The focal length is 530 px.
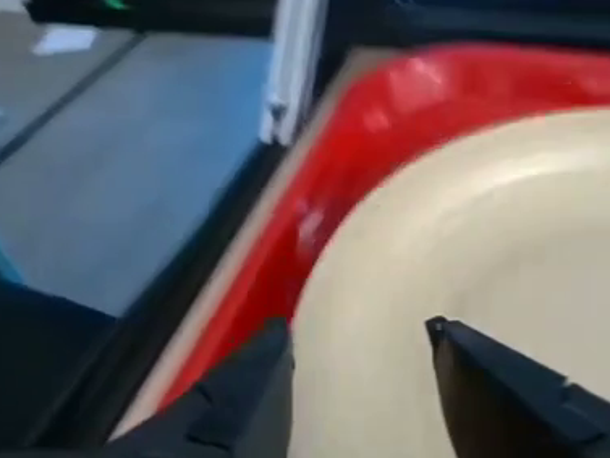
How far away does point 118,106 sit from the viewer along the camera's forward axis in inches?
66.53

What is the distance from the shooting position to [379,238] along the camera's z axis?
0.591 ft

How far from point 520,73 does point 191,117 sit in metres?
1.402

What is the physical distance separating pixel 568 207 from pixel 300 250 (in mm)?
106

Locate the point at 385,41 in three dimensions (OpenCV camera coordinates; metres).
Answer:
(0.054, -0.124, 0.352)

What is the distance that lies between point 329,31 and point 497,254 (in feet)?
0.713

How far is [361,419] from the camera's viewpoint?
0.145m

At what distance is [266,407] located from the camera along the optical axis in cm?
7.5

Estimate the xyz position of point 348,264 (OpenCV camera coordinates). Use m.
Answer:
(0.014, 0.012, 0.173)

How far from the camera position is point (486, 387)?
3.07 inches

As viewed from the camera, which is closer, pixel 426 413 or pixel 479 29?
pixel 426 413

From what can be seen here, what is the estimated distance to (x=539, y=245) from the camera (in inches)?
7.24

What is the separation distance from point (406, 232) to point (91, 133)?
5.200 ft

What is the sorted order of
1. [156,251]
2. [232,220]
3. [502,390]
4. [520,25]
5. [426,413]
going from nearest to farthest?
1. [502,390]
2. [426,413]
3. [232,220]
4. [520,25]
5. [156,251]

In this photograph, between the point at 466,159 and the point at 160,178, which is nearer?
the point at 466,159

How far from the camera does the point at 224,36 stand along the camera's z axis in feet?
1.319

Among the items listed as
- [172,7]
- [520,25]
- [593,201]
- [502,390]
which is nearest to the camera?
[502,390]

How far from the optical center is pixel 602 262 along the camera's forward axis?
17.7cm

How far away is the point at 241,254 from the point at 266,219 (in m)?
0.025

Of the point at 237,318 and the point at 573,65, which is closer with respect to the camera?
the point at 237,318

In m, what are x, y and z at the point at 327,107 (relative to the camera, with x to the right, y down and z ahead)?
(0.013, -0.069, 0.303)

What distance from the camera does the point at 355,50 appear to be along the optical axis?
0.347m

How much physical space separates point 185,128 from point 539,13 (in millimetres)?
1312
